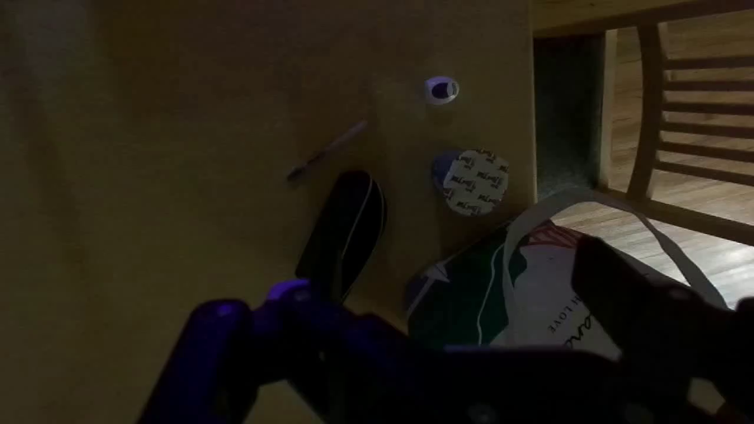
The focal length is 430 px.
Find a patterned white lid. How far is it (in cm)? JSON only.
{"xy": [475, 184], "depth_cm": 59.7}
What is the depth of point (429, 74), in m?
0.63
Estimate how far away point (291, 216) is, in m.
0.64
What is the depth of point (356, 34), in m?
0.59
